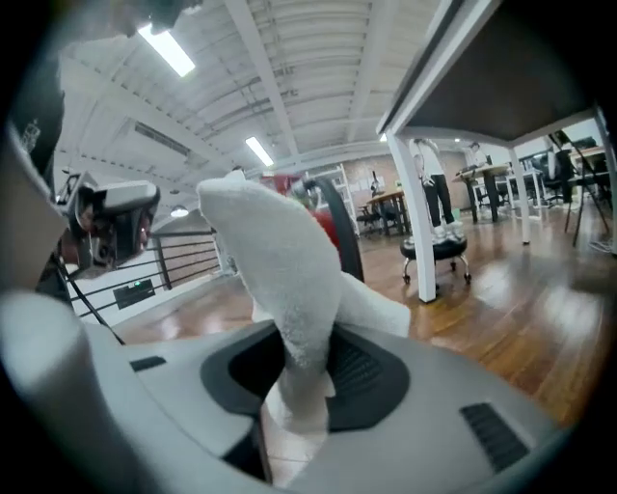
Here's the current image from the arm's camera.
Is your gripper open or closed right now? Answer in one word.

Closed

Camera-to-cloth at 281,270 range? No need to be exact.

67 mm

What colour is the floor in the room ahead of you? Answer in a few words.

Glossy reddish brown

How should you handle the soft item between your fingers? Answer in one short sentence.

Keep a steady grip on it and move slowly so it doesn't slip out or snag.

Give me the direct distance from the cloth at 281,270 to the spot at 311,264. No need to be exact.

15 mm

